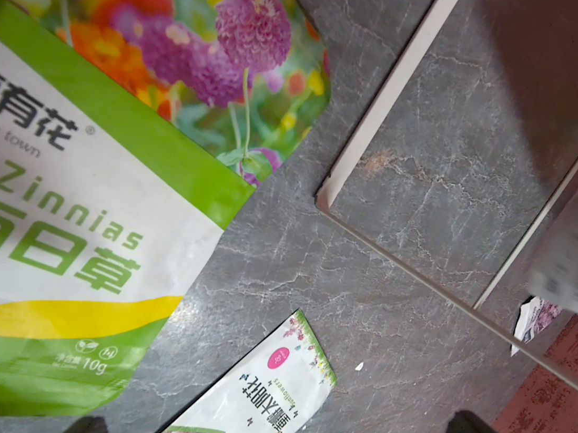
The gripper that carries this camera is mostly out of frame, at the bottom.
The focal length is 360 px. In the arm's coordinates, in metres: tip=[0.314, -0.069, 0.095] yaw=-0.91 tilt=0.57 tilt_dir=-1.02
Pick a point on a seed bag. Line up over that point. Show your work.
Seed bag: at (264, 400)
Where the gripper would land: (180, 276)
Offset right in the picture ≈ 0.042 m
Offset up in the picture ≈ -0.116 m
Picture right, in the arm's axes = (cos(yaw), sin(yaw)) = (cos(-0.91), sin(-0.91)) = (0.614, -0.790)
Picture up, in the arm's axes = (-sin(yaw), cos(yaw)) = (0.790, 0.614)
Move = offset right * picture right + offset up * picture up = 0.042 * (0.614, -0.790) + (-0.116) * (0.790, 0.614) = (-0.066, -0.104) m
Target = tip + move = (0.314, -0.069) + (-0.066, -0.104) = (0.248, -0.173) m
Length of the move = sqrt((-0.066)^2 + (-0.104)^2) = 0.123 m
Already lined up (within 0.02 m)? 0.123 >= 0.02, so no
